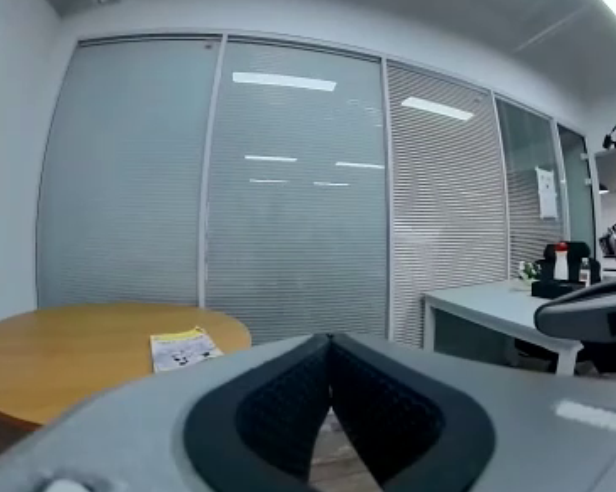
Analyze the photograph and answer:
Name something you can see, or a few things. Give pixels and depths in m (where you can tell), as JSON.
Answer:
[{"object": "round wooden table", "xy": [70, 364]}, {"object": "book", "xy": [184, 351], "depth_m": 0.728}]

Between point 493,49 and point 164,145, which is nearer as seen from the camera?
point 164,145

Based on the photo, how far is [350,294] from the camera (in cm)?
150.1

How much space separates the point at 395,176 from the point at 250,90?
1.07 metres

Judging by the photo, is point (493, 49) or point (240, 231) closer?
point (240, 231)

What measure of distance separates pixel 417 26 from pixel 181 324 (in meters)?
2.67

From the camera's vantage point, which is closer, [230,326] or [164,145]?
[230,326]

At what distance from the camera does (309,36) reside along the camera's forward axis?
140.5 centimetres

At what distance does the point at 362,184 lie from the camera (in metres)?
1.50

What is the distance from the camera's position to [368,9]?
1.47 metres

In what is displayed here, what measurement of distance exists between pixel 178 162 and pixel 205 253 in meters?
0.53

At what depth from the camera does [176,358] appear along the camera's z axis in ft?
2.24

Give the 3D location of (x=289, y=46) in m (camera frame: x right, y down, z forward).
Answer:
(-0.149, -1.319, 1.386)

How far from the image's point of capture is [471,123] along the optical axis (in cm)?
166.2

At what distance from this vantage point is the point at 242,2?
51.34 inches

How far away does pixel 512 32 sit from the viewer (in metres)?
1.76

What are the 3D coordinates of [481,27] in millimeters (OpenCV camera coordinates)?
(1787, -2237, 1694)

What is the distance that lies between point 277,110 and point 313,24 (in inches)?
30.79
